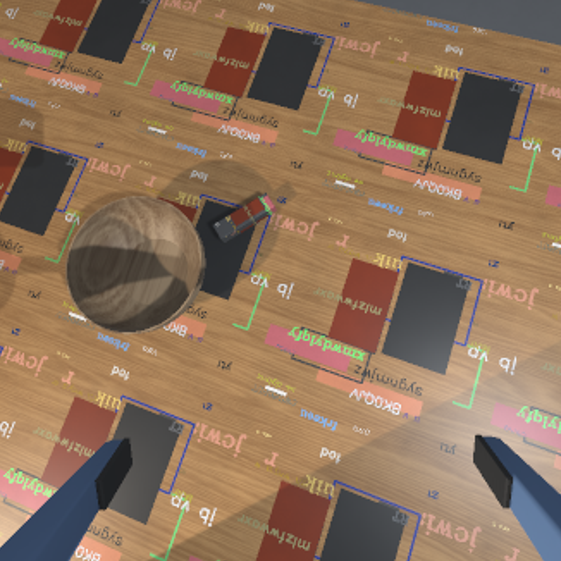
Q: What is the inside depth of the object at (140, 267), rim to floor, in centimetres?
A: 4.3 cm
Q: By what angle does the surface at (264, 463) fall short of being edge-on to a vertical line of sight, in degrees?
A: 90 deg
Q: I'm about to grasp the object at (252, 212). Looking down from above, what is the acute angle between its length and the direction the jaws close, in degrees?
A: 31 deg
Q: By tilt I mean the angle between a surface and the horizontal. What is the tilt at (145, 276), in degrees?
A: 0 deg
